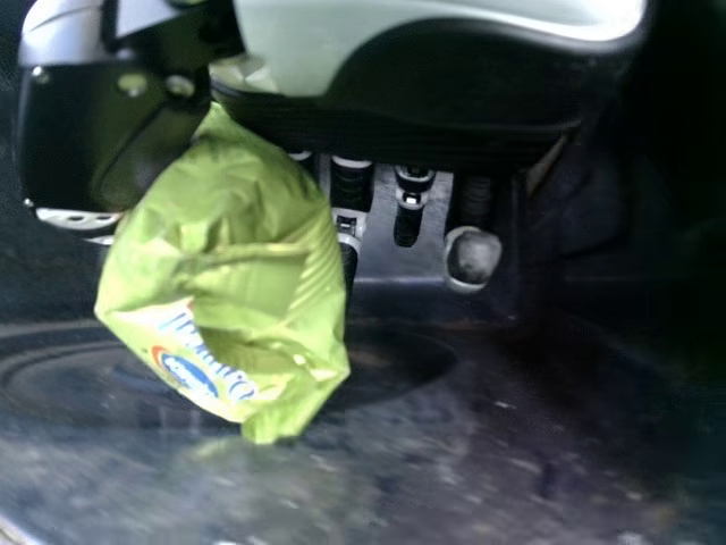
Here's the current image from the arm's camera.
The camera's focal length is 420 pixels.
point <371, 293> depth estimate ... 28.7 cm
